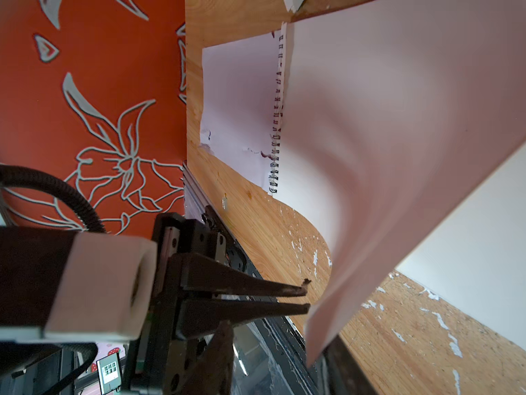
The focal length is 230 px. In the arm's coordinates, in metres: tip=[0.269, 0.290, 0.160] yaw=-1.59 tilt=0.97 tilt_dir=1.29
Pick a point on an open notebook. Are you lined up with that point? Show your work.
Open notebook: at (521, 231)
Going straight down, the gripper lands at: (431, 243)
Offset right in the picture ≈ 0.045 m
Offset up in the picture ≈ 0.024 m
Picture right, in the arm's axes = (cos(yaw), sin(yaw)) = (cos(-1.59), sin(-1.59)) = (-0.019, -1.000)
Picture up, in the arm's axes = (-sin(yaw), cos(yaw)) = (1.000, -0.019)
Move = offset right · picture right + offset up · picture up = 0.045 · (-0.019, -1.000) + 0.024 · (1.000, -0.019) = (0.023, -0.045) m
Goal = tip + move = (0.269, 0.290) + (0.023, -0.045) = (0.292, 0.245) m
Length of the move = √(0.023² + (-0.045)²) = 0.051 m
Lined up (within 0.02 m)? 0.051 ≥ 0.02, so no
